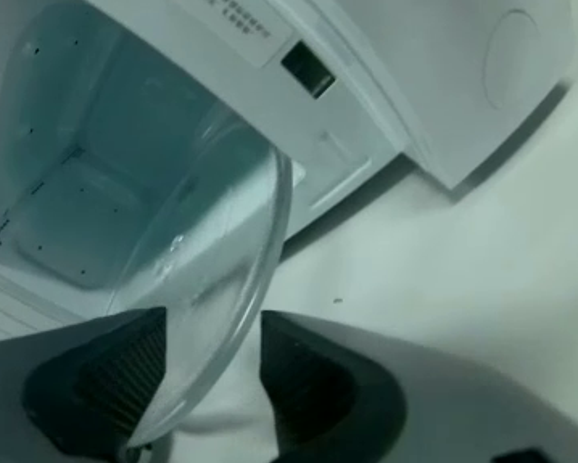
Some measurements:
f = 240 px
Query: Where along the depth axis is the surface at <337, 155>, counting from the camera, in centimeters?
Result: 12 centimeters
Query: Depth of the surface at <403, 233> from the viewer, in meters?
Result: 0.13 meters
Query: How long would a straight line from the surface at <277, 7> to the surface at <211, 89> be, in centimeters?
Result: 4 centimeters
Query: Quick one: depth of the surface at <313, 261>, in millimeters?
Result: 165 millimeters
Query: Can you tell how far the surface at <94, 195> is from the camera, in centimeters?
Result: 31 centimeters
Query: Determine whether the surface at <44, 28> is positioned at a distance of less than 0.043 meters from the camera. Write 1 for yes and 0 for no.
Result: 0
